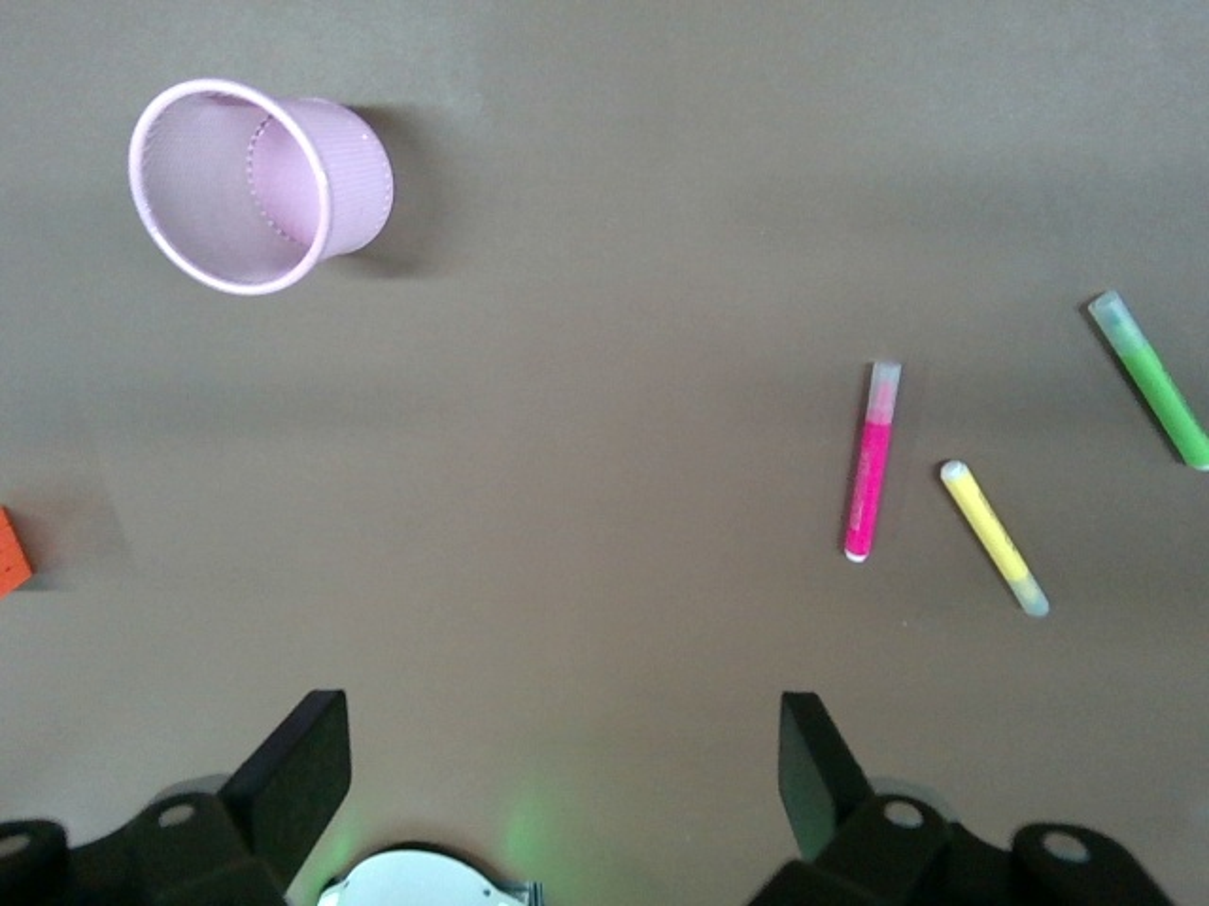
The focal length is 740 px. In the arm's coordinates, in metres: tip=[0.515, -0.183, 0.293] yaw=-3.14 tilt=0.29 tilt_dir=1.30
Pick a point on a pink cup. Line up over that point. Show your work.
Pink cup: pixel (254, 187)
Going straight down, the gripper lands at: (631, 386)
Offset right in the image ≈ -0.208 m
Offset up in the image ≈ 0.118 m
Image right, in the arm's axes = (cos(yaw), sin(yaw)) = (cos(-3.14), sin(-3.14)) = (-1.000, -0.002)
Image up, in the arm's axes = (-sin(yaw), cos(yaw)) = (0.002, -1.000)
Move = offset right * image right + offset up * image up = -0.208 * (-1.000, -0.002) + 0.118 * (0.002, -1.000) = (0.208, -0.118) m
Target = tip + move = (0.515, -0.183) + (0.208, -0.118) = (0.723, -0.301) m
Distance to move = sqrt(0.208^2 + (-0.118)^2) = 0.239 m
Lined up before moving (within 0.02 m)? 0.239 >= 0.02, so no
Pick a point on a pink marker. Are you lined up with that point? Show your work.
Pink marker: pixel (883, 385)
Going straight down, the gripper lands at: (631, 386)
Offset right in the image ≈ 0.149 m
Offset up in the image ≈ 0.003 m
Image right, in the arm's axes = (cos(yaw), sin(yaw)) = (cos(-3.14), sin(-3.14)) = (-1.000, -0.002)
Image up, in the arm's axes = (-sin(yaw), cos(yaw)) = (0.002, -1.000)
Move = offset right * image right + offset up * image up = 0.149 * (-1.000, -0.002) + 0.003 * (0.002, -1.000) = (-0.149, -0.003) m
Target = tip + move = (0.515, -0.183) + (-0.149, -0.003) = (0.366, -0.186) m
Distance to move = sqrt((-0.149)^2 + (-0.003)^2) = 0.149 m
Lined up (within 0.02 m)? 0.149 >= 0.02, so no
